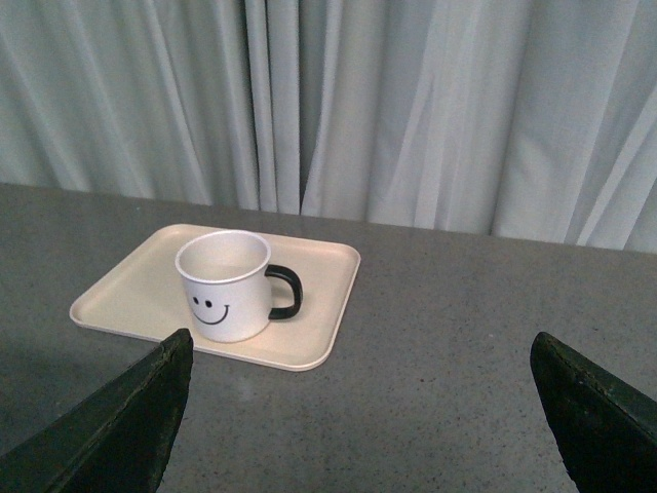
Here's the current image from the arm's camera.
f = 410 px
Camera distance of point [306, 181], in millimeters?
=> 656 mm.
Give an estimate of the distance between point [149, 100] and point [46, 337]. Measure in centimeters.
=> 39.4 cm.
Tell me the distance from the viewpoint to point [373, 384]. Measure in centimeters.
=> 38.3 cm.
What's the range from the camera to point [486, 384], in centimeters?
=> 38.0 cm.
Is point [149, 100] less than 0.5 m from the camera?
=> No.
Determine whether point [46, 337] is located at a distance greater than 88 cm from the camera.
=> No.
